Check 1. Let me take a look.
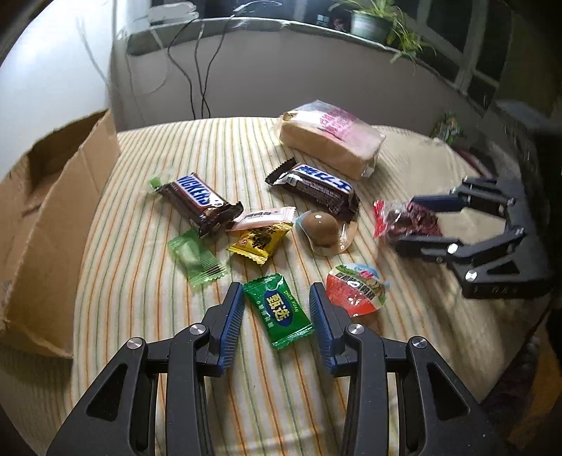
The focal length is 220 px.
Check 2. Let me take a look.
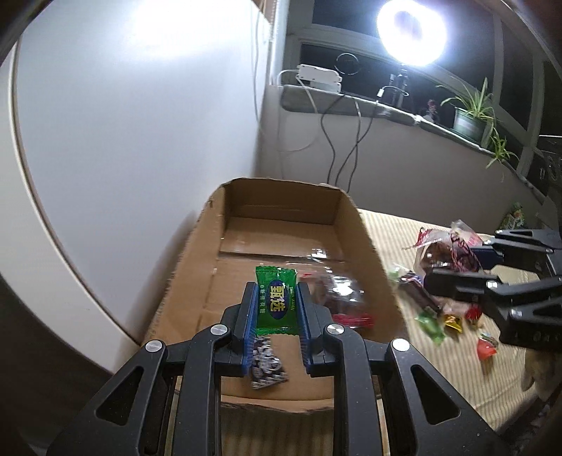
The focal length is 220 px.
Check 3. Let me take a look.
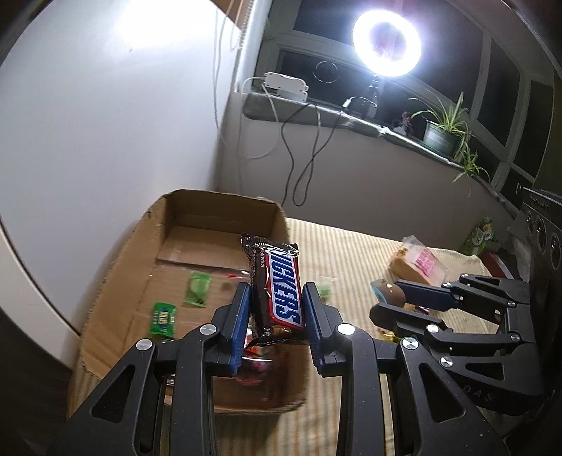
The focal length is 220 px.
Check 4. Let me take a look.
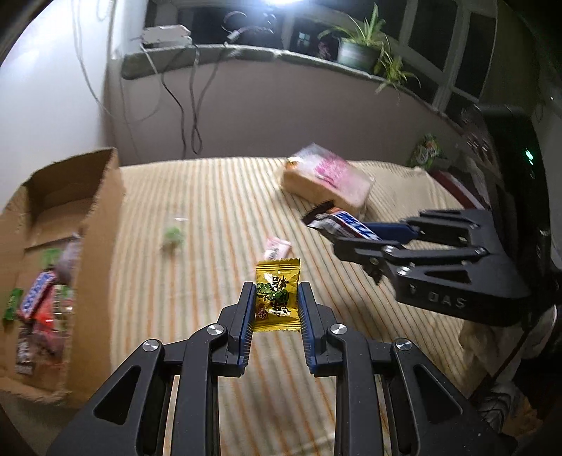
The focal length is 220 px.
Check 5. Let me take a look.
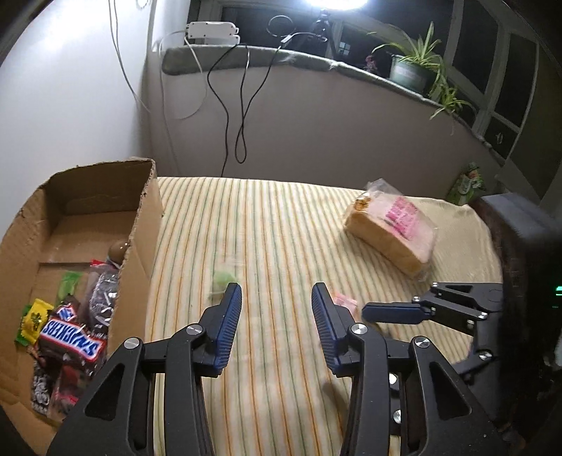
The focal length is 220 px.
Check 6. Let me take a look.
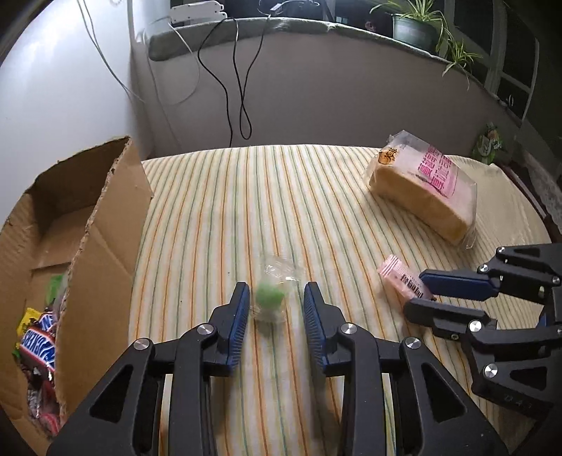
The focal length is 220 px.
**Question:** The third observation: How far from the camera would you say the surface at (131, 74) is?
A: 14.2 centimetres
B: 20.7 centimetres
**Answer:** A

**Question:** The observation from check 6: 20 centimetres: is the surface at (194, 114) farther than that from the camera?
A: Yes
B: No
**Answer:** A

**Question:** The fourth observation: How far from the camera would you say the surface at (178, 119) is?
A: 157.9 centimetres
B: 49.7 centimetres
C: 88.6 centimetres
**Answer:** B

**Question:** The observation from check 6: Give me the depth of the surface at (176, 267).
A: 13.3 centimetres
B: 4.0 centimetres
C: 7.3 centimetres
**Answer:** A

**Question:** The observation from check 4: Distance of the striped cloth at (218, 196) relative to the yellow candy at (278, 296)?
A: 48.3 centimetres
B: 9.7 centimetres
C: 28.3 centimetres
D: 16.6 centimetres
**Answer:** D

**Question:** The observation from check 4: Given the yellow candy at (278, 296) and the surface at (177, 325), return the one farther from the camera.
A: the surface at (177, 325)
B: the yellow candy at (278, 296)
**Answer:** A

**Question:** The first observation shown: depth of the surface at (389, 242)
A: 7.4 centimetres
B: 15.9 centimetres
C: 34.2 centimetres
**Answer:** B

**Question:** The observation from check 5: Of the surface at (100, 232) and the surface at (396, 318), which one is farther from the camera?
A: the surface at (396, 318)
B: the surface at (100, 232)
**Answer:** B

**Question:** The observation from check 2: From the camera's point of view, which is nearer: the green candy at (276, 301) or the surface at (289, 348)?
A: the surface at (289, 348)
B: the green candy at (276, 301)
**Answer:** B

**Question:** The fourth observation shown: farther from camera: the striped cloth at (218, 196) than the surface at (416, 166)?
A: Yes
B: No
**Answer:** B

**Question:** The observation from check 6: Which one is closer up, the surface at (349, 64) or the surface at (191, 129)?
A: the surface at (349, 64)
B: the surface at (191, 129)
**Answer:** A

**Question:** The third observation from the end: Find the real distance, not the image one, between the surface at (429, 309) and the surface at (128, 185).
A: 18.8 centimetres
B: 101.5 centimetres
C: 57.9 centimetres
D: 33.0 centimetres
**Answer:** D

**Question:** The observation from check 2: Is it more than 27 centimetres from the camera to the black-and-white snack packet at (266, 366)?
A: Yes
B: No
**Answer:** B

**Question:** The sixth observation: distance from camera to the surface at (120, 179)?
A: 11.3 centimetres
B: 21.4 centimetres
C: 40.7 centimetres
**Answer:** A

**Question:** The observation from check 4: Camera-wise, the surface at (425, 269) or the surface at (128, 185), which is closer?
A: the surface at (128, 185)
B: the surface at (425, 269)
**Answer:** B

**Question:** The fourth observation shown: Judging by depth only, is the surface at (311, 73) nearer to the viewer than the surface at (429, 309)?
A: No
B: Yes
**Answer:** A

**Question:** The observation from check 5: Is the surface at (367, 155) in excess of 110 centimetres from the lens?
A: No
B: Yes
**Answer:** A

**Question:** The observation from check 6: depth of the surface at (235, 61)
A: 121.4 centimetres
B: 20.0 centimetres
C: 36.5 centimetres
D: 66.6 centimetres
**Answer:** C

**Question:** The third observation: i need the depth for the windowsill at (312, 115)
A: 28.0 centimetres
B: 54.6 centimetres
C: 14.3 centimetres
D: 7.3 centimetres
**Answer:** B

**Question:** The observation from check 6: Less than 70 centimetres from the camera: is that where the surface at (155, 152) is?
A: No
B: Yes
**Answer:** B

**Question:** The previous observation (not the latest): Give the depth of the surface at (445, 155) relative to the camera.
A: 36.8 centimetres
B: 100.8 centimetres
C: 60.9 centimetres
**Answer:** C

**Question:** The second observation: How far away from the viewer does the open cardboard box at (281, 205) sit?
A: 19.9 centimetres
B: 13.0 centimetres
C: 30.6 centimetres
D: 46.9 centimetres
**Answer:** C

